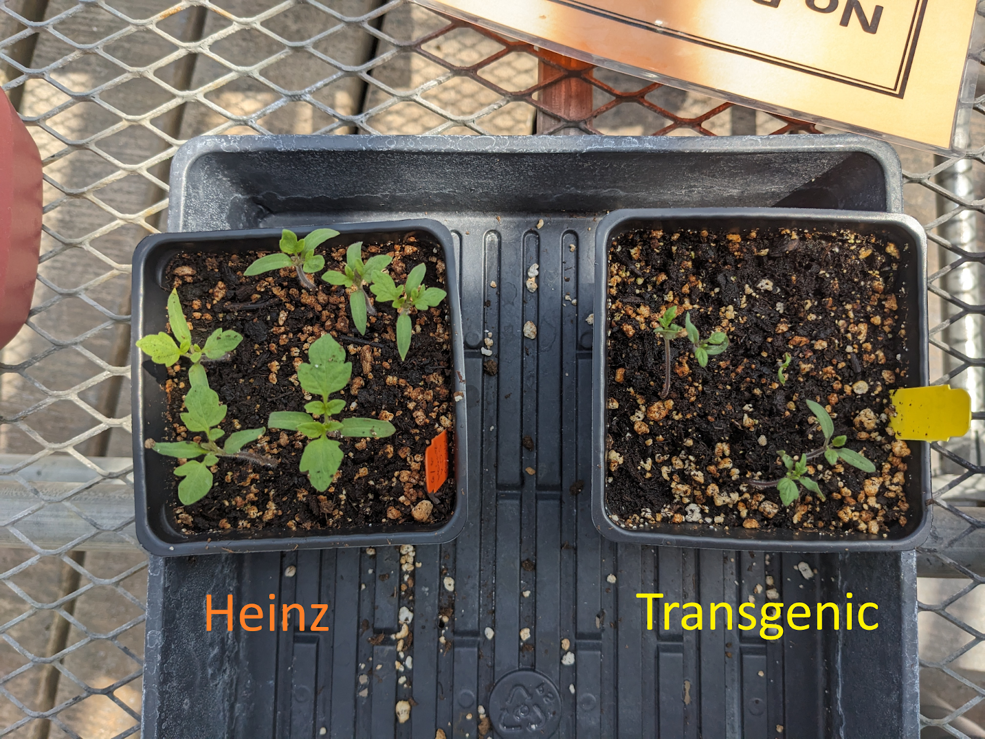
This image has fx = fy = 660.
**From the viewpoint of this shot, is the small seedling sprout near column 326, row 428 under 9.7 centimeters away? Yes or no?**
No.

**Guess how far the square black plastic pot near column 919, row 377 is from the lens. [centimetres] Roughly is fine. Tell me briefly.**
Close to 25 centimeters.

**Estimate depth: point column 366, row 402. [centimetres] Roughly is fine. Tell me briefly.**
26 centimeters or so.

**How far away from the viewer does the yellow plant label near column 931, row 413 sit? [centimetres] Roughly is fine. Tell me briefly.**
Roughly 23 centimeters.

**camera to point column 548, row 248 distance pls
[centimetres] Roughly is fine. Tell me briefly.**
Point column 548, row 248 sits about 30 centimeters away.

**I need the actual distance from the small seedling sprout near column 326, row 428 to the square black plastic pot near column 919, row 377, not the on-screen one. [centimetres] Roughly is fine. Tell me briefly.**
22 centimeters

